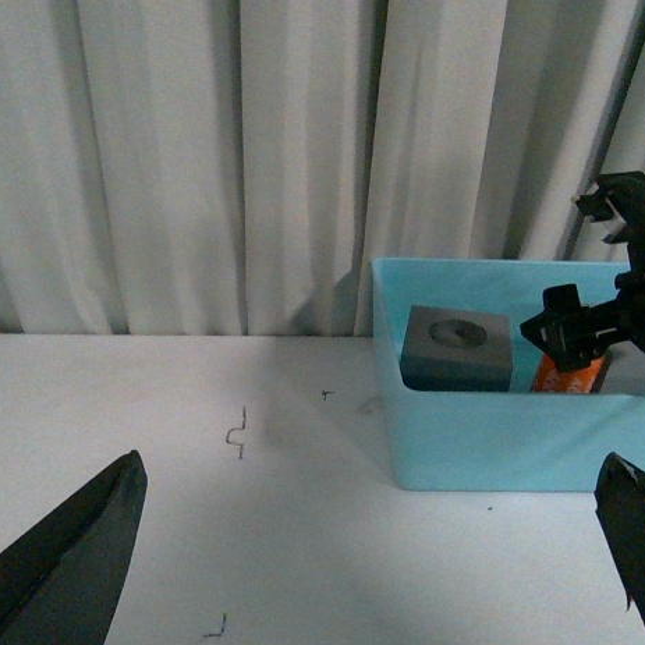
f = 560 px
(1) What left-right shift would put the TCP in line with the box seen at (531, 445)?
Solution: Right by 15.5 cm
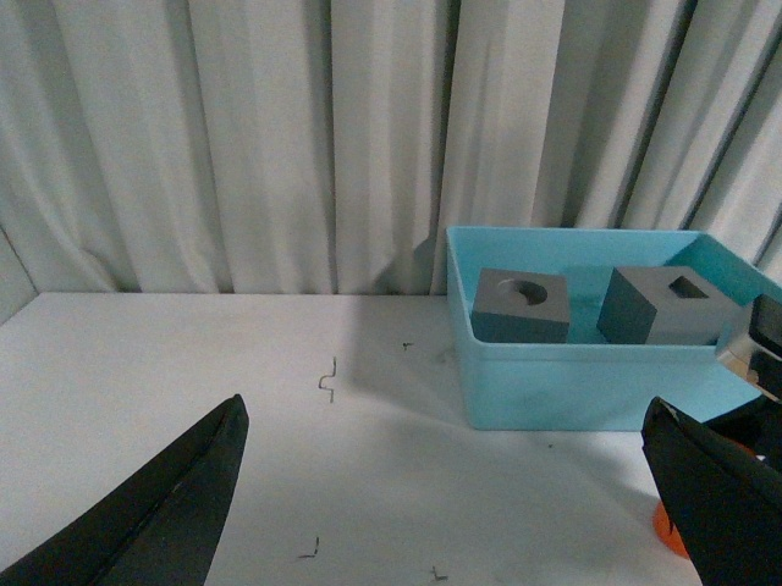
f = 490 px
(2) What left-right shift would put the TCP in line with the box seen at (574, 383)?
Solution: Right by 14.5 cm
